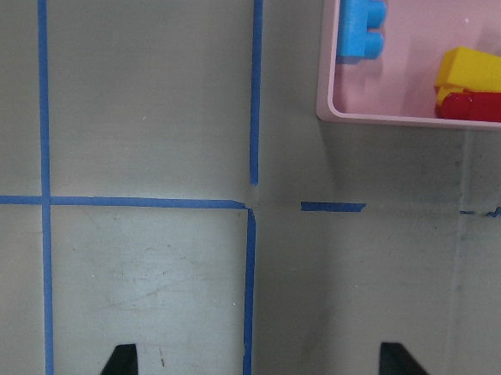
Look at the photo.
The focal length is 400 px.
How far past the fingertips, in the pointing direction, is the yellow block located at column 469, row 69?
0.270 m
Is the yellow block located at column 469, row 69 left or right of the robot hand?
right
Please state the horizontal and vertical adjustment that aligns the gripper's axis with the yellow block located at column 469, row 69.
right by 0.233 m, up by 0.169 m
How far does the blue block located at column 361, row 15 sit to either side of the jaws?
right by 0.120 m
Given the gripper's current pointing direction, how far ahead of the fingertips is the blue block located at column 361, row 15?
0.274 m
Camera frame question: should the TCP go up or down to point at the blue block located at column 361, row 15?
up
